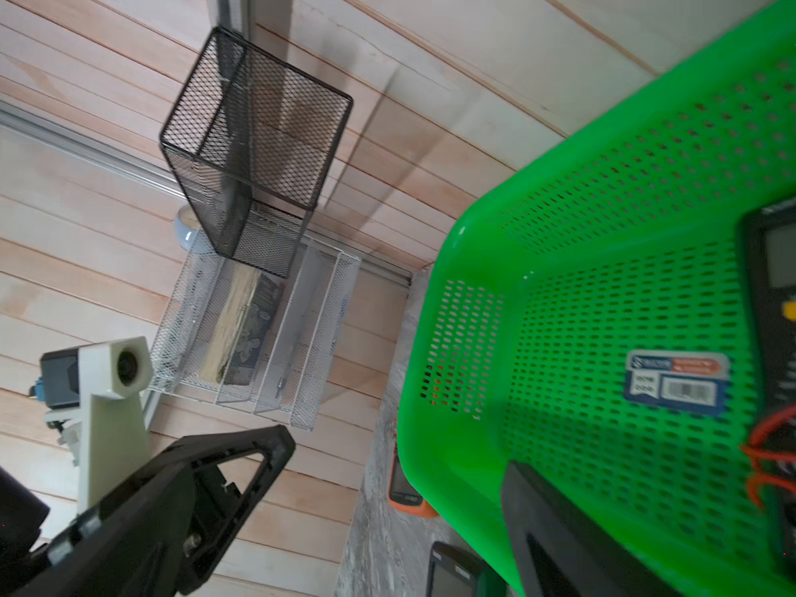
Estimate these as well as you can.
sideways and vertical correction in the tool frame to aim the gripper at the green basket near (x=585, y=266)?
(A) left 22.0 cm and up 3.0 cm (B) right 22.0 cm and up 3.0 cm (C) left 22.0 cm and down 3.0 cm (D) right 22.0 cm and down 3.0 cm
D
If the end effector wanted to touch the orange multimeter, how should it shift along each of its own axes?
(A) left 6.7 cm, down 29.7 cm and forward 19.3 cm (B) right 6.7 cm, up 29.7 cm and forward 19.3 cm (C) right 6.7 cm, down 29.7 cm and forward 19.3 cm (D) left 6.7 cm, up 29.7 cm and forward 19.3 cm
C
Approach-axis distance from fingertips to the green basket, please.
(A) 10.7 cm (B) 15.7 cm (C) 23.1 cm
C
